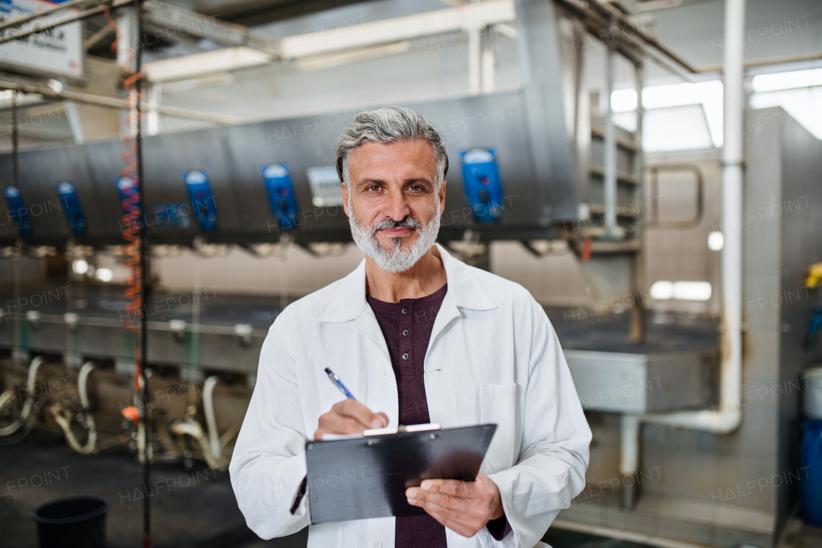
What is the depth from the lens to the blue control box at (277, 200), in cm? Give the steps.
Opposite edges: (273, 163), (289, 228)
Physical span across the view ~ 39.2 cm
Apparent span = sqrt((289 - 273)**2 + (228 - 163)**2) = 67 px
Focal length ~ 600 px
Depth = focal length * physical span / apparent span = 600 * 39.2 / 67 = 351.0 cm
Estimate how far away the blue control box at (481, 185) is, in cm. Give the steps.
Opposite edges: (476, 147), (489, 222)
Physical span across the view ~ 35.8 cm
Apparent span = sqrt((489 - 476)**2 + (222 - 147)**2) = 76 px
Depth = focal length * physical span / apparent span = 600 * 35.8 / 76 = 282.6 cm
